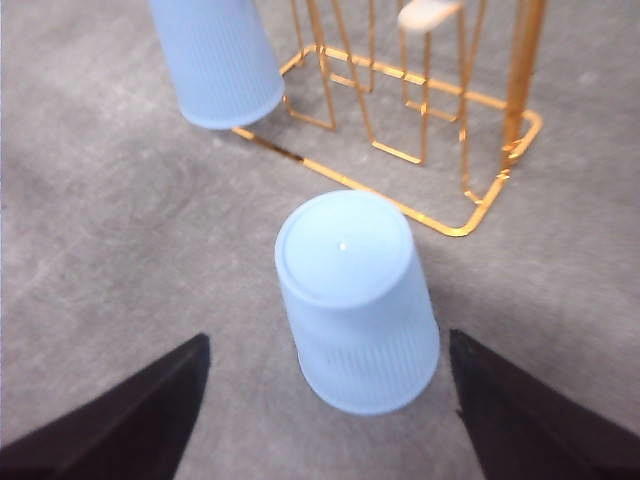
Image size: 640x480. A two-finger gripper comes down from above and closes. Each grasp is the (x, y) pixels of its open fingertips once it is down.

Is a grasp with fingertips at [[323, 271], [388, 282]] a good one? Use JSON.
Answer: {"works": false, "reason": "too_narrow"}

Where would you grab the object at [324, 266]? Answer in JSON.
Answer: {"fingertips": [[269, 316], [445, 276]]}

